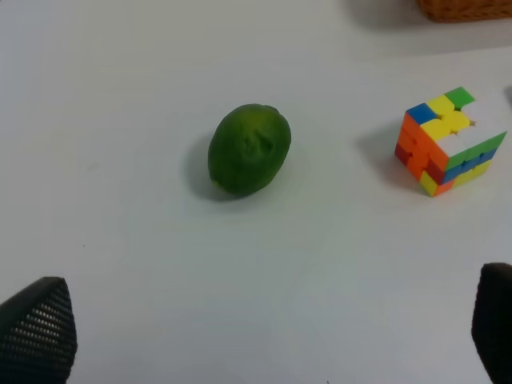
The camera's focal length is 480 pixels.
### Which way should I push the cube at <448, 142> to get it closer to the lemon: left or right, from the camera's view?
Left.

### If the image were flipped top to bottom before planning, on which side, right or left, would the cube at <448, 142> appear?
Right.

